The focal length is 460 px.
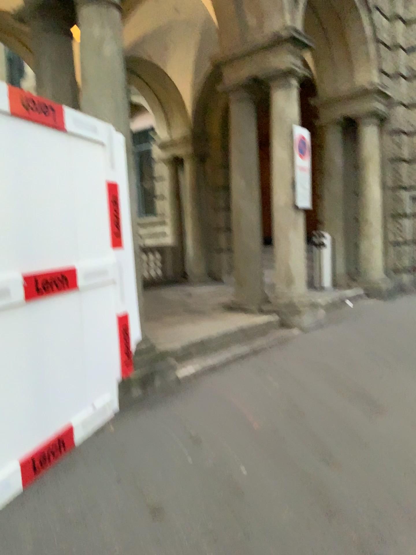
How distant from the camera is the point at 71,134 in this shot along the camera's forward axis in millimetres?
2877

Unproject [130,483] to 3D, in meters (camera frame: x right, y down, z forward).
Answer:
(-0.42, 1.16, 2.52)

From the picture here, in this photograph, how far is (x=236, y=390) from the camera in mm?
3961

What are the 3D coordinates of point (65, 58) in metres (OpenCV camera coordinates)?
(-1.28, -1.92, 4.16)

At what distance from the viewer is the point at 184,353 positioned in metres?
4.61

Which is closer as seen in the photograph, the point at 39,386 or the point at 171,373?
the point at 39,386

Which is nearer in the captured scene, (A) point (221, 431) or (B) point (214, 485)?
(B) point (214, 485)

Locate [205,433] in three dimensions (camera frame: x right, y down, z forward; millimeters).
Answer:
(-8, 1095, 3111)

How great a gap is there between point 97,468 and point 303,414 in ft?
5.02

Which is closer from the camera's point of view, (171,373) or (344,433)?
(344,433)

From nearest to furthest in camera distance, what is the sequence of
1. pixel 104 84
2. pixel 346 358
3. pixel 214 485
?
pixel 214 485, pixel 104 84, pixel 346 358

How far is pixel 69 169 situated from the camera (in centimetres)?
288

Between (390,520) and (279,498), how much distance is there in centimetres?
52

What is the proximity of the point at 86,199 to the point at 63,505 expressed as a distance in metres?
1.82

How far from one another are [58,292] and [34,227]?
0.42m

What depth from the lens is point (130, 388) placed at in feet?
12.0

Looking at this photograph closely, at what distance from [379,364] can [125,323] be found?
261 cm

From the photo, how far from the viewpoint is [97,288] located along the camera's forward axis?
319cm

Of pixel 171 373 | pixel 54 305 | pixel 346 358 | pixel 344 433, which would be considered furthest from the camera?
pixel 346 358

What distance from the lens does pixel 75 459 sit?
9.16 feet

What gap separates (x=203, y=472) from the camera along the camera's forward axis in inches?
102

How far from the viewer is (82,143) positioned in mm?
3008

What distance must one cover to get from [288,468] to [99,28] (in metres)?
3.65
